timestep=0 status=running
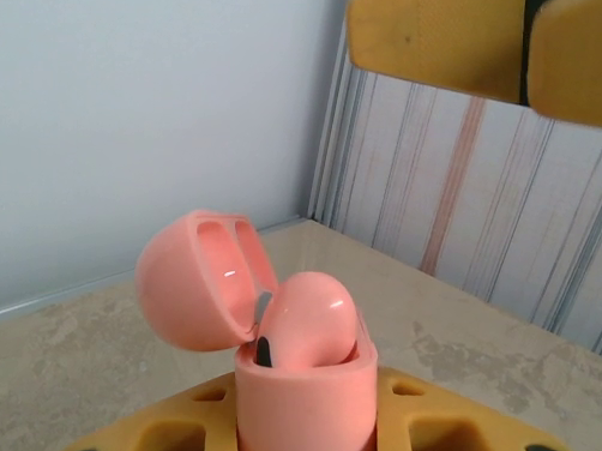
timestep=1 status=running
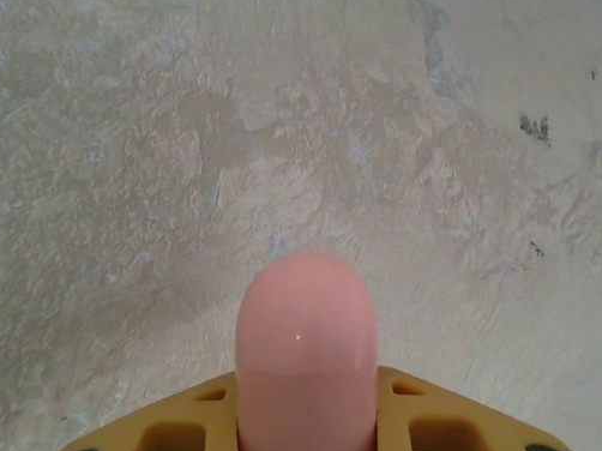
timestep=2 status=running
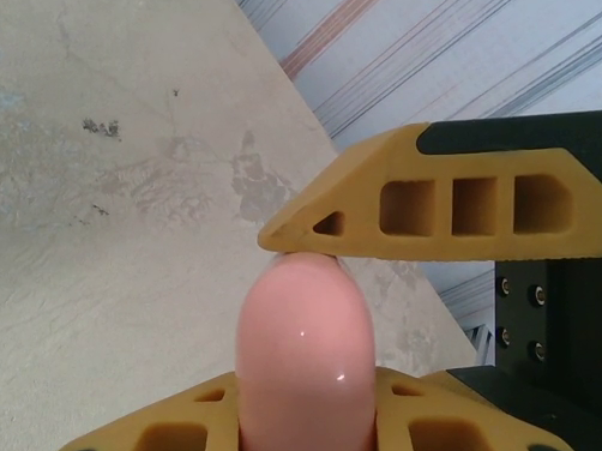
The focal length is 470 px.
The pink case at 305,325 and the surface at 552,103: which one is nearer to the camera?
Pretty sure it's the pink case at 305,325.
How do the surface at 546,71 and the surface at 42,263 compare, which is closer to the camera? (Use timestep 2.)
The surface at 42,263 is in front.
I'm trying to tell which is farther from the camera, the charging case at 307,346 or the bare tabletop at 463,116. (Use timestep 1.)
the bare tabletop
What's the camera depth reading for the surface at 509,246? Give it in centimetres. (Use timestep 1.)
23.3 cm from the camera.
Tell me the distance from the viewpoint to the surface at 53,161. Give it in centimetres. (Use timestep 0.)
It's 59.3 cm away.
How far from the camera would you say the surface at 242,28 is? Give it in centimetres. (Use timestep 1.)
It's about 17.4 cm away.
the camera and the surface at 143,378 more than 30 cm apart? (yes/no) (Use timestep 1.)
no
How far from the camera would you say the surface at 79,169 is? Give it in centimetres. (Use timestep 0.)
Its depth is about 62.5 cm.
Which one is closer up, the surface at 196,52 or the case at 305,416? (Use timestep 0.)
The case at 305,416 is closer.
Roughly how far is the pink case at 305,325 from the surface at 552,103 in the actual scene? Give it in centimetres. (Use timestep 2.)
Somewhere around 60.0 cm.
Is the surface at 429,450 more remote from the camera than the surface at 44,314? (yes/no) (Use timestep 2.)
no
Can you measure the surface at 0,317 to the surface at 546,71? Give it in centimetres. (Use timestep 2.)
I get 59.0 cm.
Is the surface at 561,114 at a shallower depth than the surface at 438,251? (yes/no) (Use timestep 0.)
yes
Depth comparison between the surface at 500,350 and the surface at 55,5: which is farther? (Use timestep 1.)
The surface at 500,350 is deeper.
